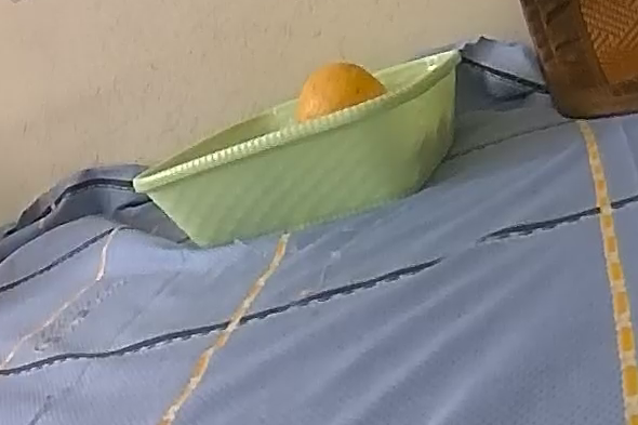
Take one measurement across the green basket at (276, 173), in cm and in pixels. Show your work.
Physical span ≈ 16.1 cm
Edges: (163, 208), (452, 114)
Span in pixels = √((452 - 163)² + (208 - 114)²) = 304 px
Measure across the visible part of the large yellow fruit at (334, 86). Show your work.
Physical span ≈ 4.6 cm
Edges: (298, 99), (371, 74)
Span in pixels = √((371 - 298)² + (99 - 74)²) = 77 px
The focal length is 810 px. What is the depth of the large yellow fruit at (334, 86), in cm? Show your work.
Depth = focal length · physical span / span in pixels = 810 · 4.6 / 77 = 48.4 cm
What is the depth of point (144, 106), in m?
0.583
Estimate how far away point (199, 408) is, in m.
0.271
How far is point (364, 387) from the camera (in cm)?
24.3
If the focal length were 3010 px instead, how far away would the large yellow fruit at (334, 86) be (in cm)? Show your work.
Depth = focal length · physical span / span in pixels = 3010 · 4.6 / 77 = 179.8 cm
